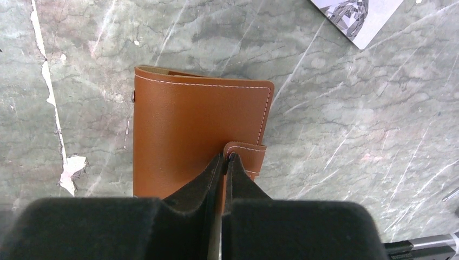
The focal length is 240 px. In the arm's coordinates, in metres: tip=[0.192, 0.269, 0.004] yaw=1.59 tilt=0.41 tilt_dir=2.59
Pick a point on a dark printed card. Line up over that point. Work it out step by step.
Dark printed card: at (359, 16)
Where the gripper would land: (220, 143)
Error right in the image ≈ 0.086 m
Error up in the image ≈ 0.078 m
Image right, in the arm's axes = (cos(yaw), sin(yaw)) = (cos(1.59), sin(1.59)) = (-0.019, 1.000)
Image up, in the arm's axes = (-sin(yaw), cos(yaw)) = (-1.000, -0.019)
Move = error right * image right + error up * image up = 0.086 * (-0.019, 1.000) + 0.078 * (-1.000, -0.019) = (-0.080, 0.085) m
Target = tip + move = (0.192, 0.269) + (-0.080, 0.085) = (0.112, 0.354) m
Length of the move = sqrt((-0.080)^2 + 0.085^2) = 0.117 m
Already lined up (within 0.02 m)? 0.117 >= 0.02, so no
